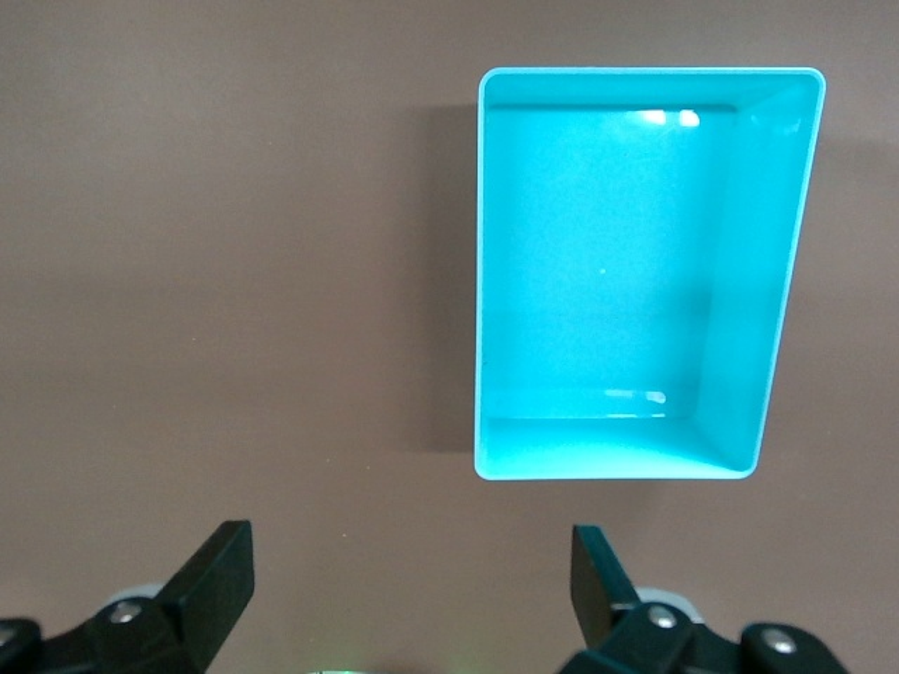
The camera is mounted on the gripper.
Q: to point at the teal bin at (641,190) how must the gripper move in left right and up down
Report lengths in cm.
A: right 18.6; up 15.6
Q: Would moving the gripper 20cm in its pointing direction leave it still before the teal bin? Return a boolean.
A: True
